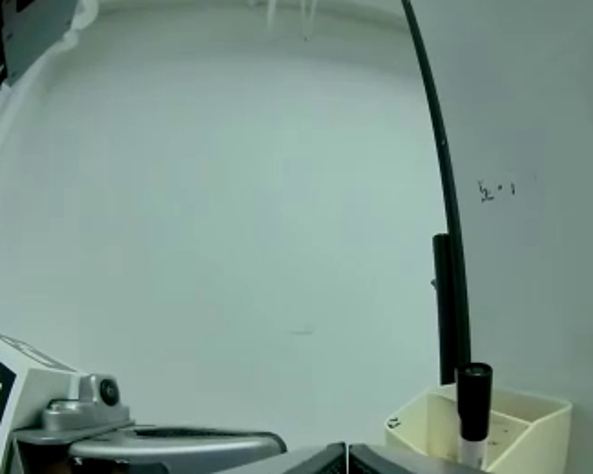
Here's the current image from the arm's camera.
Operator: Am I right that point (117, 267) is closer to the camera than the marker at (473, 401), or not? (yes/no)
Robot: No
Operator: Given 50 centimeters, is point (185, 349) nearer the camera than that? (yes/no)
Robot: No
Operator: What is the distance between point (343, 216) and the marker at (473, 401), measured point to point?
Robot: 890 millimeters
